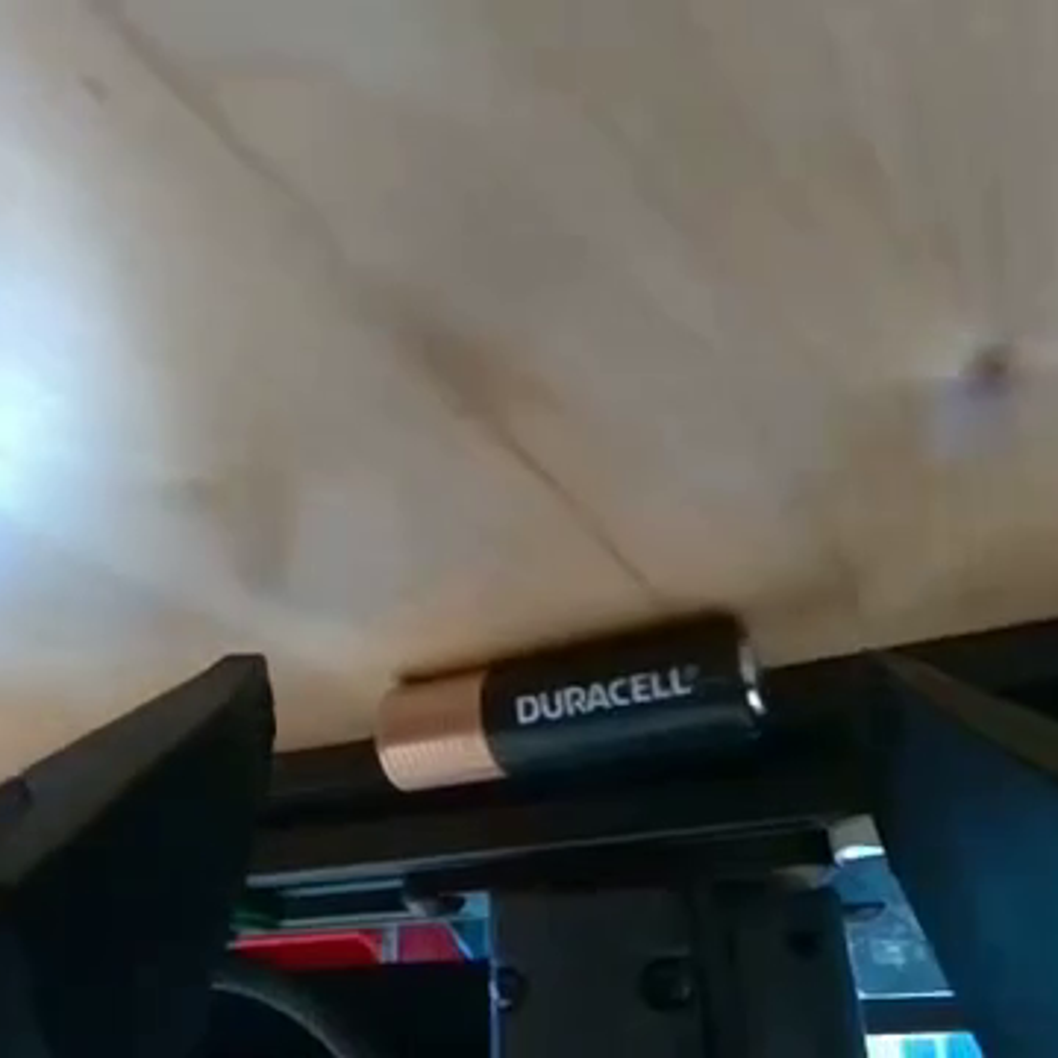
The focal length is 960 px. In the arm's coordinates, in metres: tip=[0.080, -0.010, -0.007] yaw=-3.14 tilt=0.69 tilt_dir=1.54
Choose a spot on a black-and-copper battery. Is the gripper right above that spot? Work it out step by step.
Black-and-copper battery: pixel (571, 706)
Spot straight below the gripper: (574, 621)
Error right in the image ~ 0.000 m
Error up in the image ~ -0.010 m
Image right, in the arm's axes = (cos(yaw), sin(yaw)) = (cos(-3.14), sin(-3.14)) = (-1.000, -0.002)
Image up, in the arm's axes = (-sin(yaw), cos(yaw)) = (0.002, -1.000)
Move = error right * image right + error up * image up = 0.000 * (-1.000, -0.002) + (-0.010) * (0.002, -1.000) = (0.000, 0.010) m
New position = tip + move = (0.080, -0.010) + (0.000, 0.010) = (0.080, 0.000) m
Distance to move = sqrt(0.000**2 + 0.010**2) = 0.010 m
Lined up (within 0.02 m)? 0.010 < 0.02, so yes
